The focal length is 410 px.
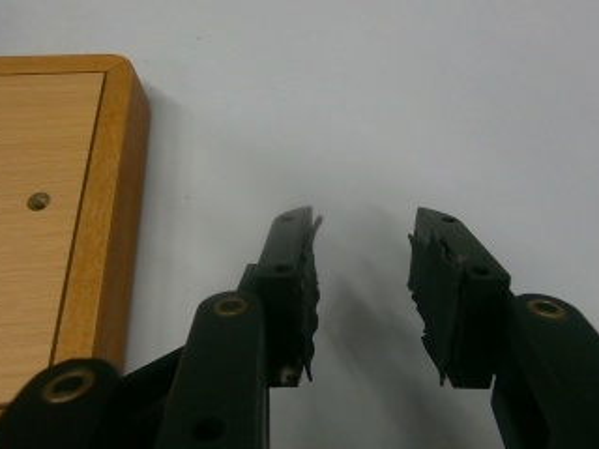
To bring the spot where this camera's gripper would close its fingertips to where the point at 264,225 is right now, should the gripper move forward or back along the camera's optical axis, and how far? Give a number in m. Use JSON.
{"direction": "forward", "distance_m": 0.026}

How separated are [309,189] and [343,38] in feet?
0.272

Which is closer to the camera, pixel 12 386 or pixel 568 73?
pixel 12 386

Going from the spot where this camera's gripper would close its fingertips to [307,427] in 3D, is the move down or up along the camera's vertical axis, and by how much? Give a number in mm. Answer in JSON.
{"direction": "down", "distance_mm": 48}

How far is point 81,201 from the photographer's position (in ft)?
0.383

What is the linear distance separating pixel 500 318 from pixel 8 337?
0.109 m

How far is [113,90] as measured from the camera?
136mm

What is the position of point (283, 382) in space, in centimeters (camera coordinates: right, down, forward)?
(-0.3, 3.0, 7.8)

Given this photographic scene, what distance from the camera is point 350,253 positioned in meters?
0.133

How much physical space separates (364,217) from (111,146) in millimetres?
83

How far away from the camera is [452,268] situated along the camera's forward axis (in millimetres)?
75

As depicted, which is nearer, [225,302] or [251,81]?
[225,302]

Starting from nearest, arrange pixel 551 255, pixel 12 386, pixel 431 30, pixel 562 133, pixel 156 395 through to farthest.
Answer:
1. pixel 156 395
2. pixel 12 386
3. pixel 551 255
4. pixel 562 133
5. pixel 431 30

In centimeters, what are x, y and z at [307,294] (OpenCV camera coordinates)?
(0.2, 1.4, 8.2)

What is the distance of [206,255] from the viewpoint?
0.433 feet

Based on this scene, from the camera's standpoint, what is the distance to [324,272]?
5.11 inches

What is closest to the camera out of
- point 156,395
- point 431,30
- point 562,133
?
point 156,395

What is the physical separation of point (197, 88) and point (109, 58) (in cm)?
3.4

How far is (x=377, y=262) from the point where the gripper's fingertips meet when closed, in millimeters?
23

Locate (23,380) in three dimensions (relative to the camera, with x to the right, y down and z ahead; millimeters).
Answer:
(-62, 35, 95)

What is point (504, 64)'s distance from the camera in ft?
0.580

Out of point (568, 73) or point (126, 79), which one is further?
point (568, 73)

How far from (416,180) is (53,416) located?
0.126m

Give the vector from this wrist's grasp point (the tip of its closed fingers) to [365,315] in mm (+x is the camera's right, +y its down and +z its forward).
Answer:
(5, 21, 12)

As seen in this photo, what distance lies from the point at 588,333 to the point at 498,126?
0.120 m

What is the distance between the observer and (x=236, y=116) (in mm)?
159

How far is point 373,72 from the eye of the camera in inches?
6.79
